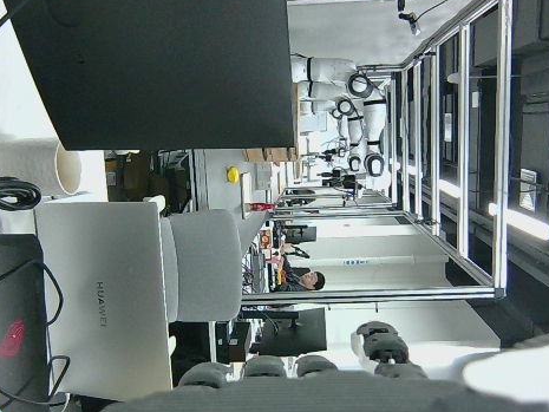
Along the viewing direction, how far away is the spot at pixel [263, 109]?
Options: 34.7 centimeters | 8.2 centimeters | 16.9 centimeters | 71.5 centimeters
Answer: 71.5 centimeters
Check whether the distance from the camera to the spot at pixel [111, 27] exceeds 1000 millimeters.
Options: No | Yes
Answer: No
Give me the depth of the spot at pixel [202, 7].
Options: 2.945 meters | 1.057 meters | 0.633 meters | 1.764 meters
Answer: 0.633 meters
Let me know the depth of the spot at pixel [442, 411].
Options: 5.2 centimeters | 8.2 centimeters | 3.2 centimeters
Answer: 8.2 centimeters
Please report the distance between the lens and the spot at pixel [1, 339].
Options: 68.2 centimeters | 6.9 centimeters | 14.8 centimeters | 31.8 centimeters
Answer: 68.2 centimeters
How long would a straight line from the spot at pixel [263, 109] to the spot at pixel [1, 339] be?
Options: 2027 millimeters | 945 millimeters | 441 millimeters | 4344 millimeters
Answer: 441 millimeters
